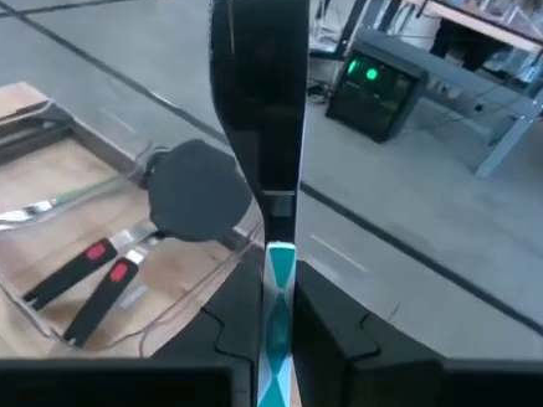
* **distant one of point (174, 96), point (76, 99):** point (174, 96)
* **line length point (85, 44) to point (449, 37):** 2.8 m
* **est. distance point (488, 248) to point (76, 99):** 2.4 m
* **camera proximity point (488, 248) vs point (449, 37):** point (488, 248)
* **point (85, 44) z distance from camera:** 2.7 m
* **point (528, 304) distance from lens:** 2.1 m
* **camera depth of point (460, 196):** 2.6 m
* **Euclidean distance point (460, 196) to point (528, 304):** 0.8 m
